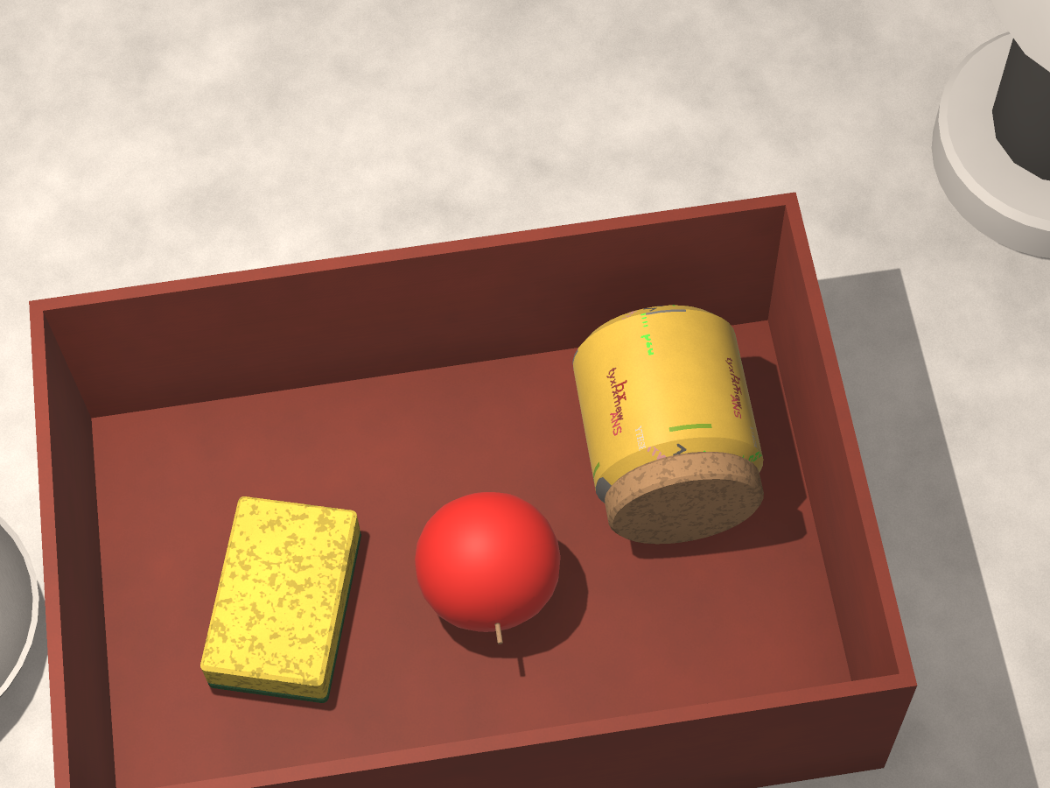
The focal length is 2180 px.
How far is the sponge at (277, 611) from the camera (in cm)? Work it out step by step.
True size ≈ 9.8 cm
Edge pixels: (261, 695), (300, 503)
Size in pixels = √((300 - 261)² + (695 - 503)²) = 196 px
Distance from the camera = focal length · true size / size in pixels = 2180 · 9.8 / 196 = 109.0 cm
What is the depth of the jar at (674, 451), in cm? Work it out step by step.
True size ≈ 12.1 cm
Edge pixels: (646, 308), (692, 539)
Size in pixels = √((692 - 646)² + (539 - 308)²) = 236 px
Distance from the camera = focal length · true size / size in pixels = 2180 · 12.1 / 236 = 111.8 cm
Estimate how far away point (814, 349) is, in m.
1.055
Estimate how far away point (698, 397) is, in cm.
106.5
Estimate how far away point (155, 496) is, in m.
1.140
